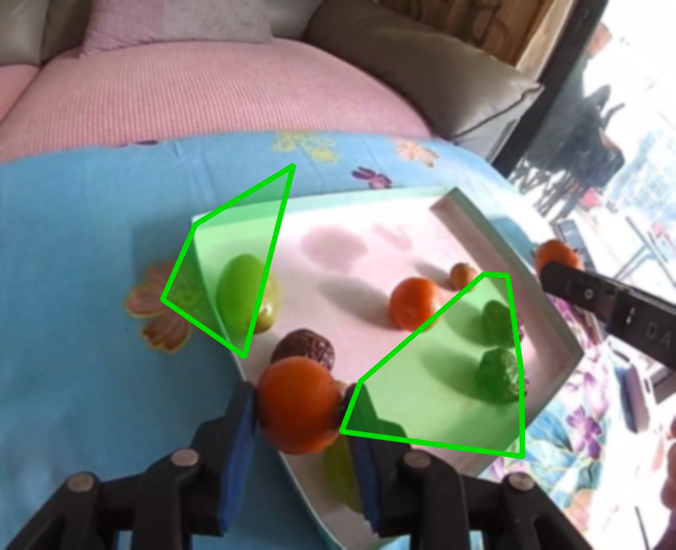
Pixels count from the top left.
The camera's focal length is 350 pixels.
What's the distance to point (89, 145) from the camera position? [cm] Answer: 31.0 cm
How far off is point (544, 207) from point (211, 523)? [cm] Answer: 156.6 cm
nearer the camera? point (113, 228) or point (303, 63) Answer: point (113, 228)
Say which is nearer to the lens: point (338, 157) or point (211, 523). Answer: point (211, 523)
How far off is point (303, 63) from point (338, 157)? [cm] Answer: 33.9 cm
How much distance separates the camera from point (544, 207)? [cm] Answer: 128.8 cm
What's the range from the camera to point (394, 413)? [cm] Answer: 21.1 cm
